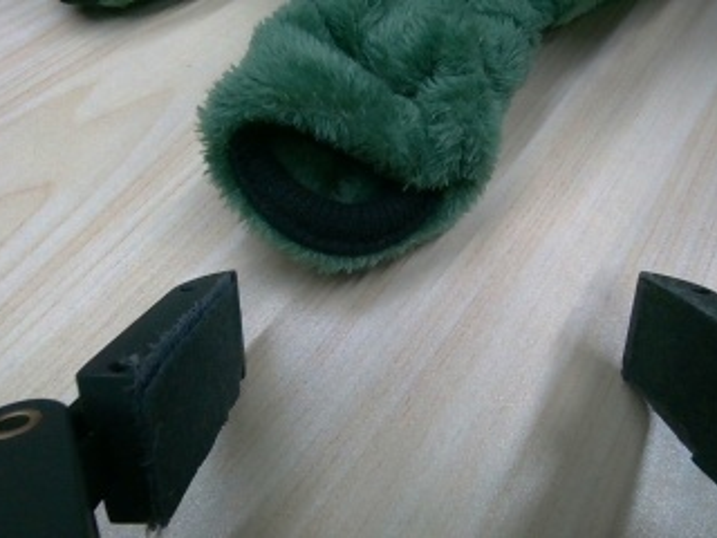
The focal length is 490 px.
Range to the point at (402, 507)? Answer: roughly 91 millimetres
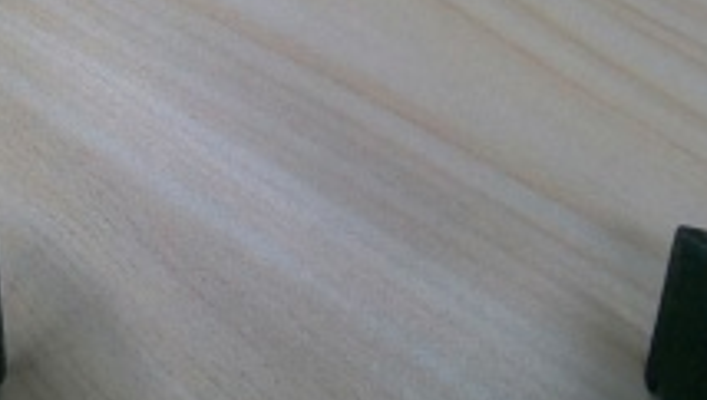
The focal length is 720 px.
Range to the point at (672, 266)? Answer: roughly 86 millimetres
